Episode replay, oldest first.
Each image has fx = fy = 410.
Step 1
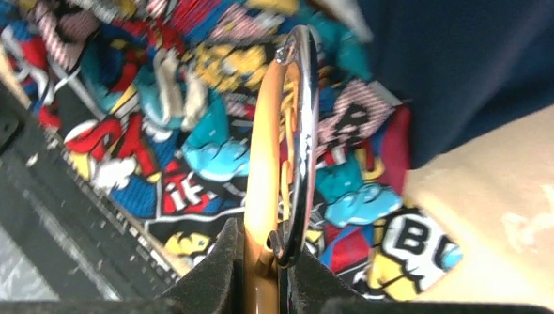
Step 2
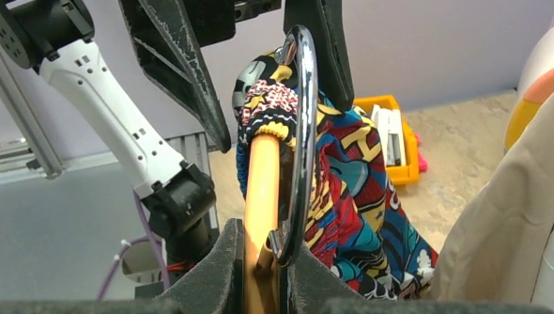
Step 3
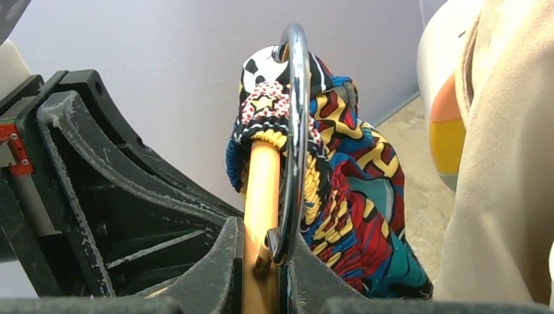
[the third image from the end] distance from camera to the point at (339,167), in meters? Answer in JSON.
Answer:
{"value_m": 0.341}
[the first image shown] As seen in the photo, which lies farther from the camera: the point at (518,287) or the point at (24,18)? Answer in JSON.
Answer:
{"value": "point at (518,287)"}
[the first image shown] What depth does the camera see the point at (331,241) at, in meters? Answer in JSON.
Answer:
{"value_m": 0.328}
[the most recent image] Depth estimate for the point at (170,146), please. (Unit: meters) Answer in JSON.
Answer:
{"value_m": 0.659}
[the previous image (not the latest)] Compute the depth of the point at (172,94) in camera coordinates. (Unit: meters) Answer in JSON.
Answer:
{"value_m": 0.219}
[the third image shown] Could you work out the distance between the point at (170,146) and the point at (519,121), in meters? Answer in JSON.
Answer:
{"value_m": 0.598}
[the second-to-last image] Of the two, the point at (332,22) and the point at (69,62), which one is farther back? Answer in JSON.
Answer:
{"value": "point at (69,62)"}
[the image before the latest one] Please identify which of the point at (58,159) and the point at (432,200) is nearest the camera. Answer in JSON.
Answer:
{"value": "point at (432,200)"}
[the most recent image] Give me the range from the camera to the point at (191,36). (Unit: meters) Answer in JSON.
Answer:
{"value_m": 0.617}
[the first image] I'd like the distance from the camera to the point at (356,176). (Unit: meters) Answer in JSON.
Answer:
{"value_m": 0.338}
